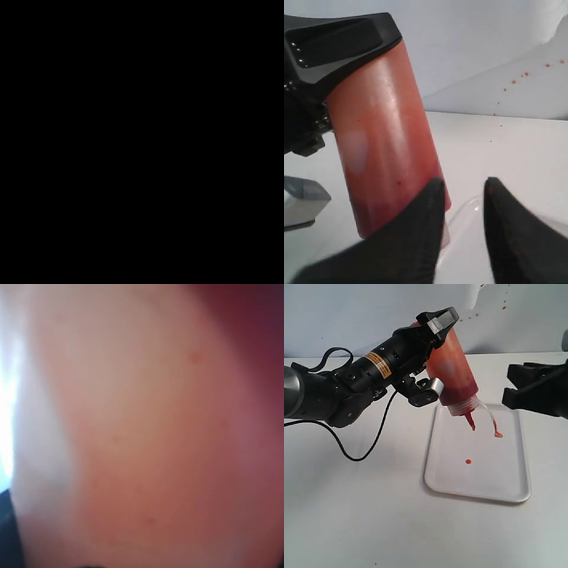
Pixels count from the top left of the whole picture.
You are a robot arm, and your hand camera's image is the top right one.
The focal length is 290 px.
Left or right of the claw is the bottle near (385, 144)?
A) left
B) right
A)
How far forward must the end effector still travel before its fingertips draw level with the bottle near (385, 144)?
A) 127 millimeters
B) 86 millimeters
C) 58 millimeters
C)
